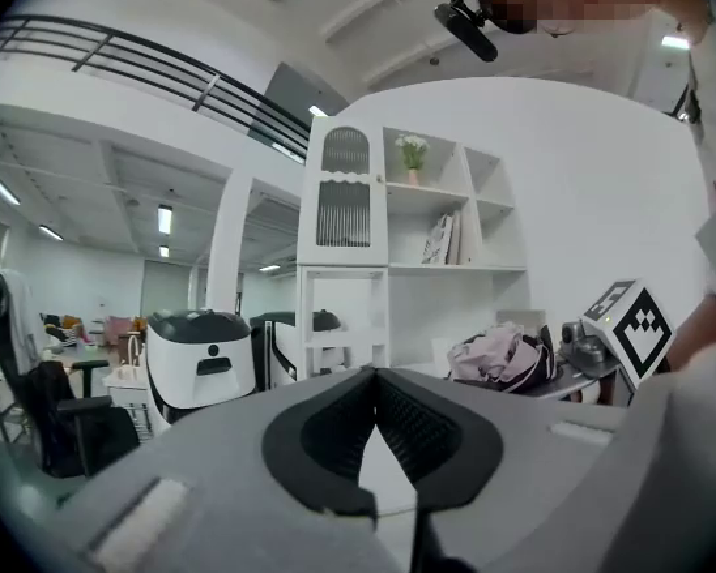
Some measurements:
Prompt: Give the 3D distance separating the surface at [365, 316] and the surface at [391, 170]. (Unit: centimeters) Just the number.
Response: 111.9

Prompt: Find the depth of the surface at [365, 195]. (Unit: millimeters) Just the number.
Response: 669

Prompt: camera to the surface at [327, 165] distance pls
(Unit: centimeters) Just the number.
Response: 66.0

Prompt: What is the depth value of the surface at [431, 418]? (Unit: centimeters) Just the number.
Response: 6.6

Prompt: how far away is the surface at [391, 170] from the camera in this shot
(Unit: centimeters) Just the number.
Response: 85.6

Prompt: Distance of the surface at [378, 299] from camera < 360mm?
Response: No

